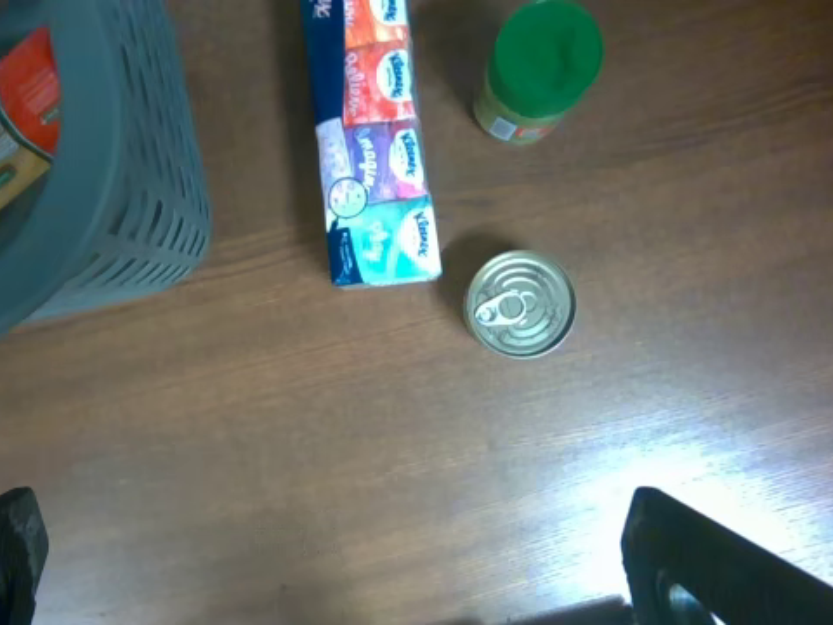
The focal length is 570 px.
**Sorting the image centre and the green-lidded jar by x descending, which comes first, the centre or the object?**
the object

**Suppose the green-lidded jar gets nudged to the left in the picture; would it end up more centred?**
yes

